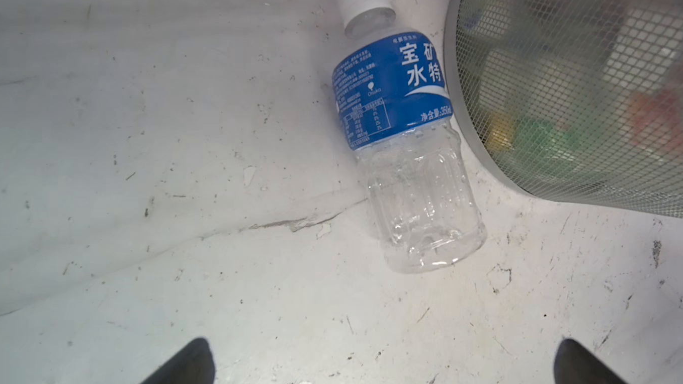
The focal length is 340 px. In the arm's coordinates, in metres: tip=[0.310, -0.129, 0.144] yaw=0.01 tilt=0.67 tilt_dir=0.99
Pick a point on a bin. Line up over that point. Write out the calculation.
Bin: pixel (645, 52)
Where the gripper would land: (298, 271)
Gap right in the picture ≈ 0.112 m
Gap up in the picture ≈ 0.097 m
Picture right, in the arm's axes = (cos(yaw), sin(yaw)) = (cos(0.01), sin(0.01)) = (1.000, 0.010)
Picture up, in the arm's axes = (-sin(yaw), cos(yaw)) = (-0.010, 1.000)
Move = gap right × picture right + gap up × picture up = 0.112 × (1.000, 0.010) + 0.097 × (-0.010, 1.000) = (0.111, 0.098) m
Goal = tip + move = (0.310, -0.129) + (0.111, 0.098) = (0.421, -0.031) m
Distance to move = √(0.111² + 0.098²) = 0.148 m
Lined up before moving (within 0.02 m)? 0.148 ≥ 0.02, so no
